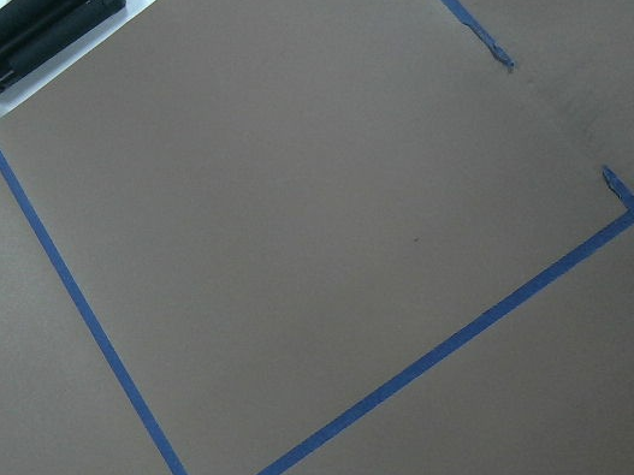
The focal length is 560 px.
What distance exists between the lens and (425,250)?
0.44 meters

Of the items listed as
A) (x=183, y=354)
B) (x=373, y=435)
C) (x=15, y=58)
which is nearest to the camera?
(x=373, y=435)

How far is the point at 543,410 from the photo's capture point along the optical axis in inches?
15.97

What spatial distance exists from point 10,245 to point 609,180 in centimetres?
50.3

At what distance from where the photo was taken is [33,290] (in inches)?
19.07

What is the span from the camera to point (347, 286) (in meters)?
0.44

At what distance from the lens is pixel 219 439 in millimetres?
437

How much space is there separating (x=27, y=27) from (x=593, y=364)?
25.07 inches

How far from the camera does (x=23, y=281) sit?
1.598 ft

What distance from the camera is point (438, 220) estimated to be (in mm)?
441

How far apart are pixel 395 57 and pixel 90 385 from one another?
374 mm

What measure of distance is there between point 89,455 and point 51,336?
10.5cm

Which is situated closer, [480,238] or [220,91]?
[480,238]

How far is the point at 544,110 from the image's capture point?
44.3 cm

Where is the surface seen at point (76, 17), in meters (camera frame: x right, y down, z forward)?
(-0.262, -0.240, 0.607)

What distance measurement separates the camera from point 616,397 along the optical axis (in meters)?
0.40

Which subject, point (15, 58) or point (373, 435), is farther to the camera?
point (15, 58)

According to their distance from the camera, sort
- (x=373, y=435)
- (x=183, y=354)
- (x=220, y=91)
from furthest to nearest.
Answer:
(x=220, y=91) → (x=183, y=354) → (x=373, y=435)

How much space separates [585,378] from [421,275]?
0.449 feet

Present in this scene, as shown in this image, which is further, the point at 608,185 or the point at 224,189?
the point at 224,189

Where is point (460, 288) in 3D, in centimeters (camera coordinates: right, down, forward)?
(11.0, 3.9, 42.9)

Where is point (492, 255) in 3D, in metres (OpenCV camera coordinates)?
(0.134, 0.014, 0.430)

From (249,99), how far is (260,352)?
0.22 metres
